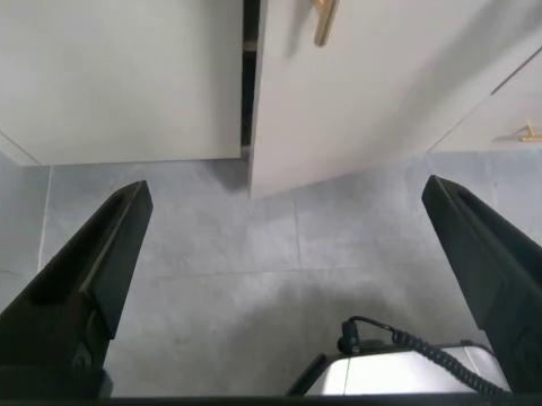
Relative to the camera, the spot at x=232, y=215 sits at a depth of 81.1 cm.
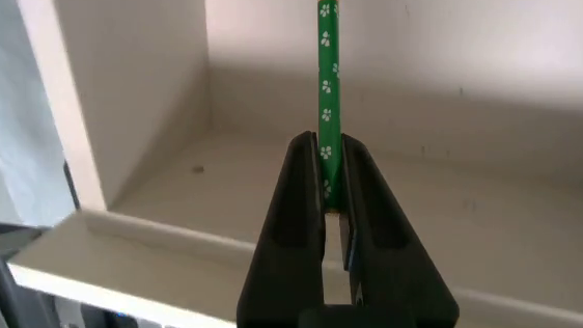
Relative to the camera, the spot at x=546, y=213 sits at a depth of 22.4 cm.
